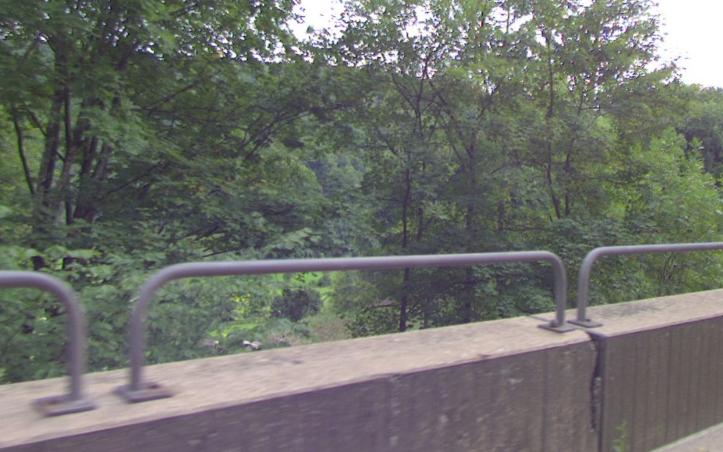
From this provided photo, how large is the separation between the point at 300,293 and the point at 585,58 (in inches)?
339

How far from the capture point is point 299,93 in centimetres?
1430

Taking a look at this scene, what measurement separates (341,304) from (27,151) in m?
19.4

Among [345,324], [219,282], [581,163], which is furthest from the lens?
[345,324]

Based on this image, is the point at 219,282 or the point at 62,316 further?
the point at 219,282

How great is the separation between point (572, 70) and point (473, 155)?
366 centimetres

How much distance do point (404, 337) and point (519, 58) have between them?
8362 mm

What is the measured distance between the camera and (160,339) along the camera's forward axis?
10221 millimetres

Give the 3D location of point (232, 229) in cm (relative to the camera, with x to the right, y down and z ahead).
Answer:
(-213, 5, 1214)

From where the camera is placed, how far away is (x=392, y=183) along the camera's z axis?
20.3 metres

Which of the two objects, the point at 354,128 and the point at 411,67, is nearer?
the point at 354,128

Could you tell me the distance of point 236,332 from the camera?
10.0 m

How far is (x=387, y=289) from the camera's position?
53.1 feet

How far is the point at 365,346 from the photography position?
17.8 m

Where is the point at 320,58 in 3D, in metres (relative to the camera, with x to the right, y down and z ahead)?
(-0.81, -3.20, 14.56)

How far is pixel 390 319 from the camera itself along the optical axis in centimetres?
2053

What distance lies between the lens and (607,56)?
51.2 ft

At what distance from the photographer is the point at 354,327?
71.1 ft

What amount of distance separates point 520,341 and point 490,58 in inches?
322

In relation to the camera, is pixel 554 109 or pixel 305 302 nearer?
pixel 305 302

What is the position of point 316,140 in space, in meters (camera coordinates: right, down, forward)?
(-1.19, -2.16, 19.19)

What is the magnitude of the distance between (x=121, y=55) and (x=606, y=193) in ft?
38.5

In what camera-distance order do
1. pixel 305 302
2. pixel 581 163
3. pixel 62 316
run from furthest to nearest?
1. pixel 581 163
2. pixel 305 302
3. pixel 62 316
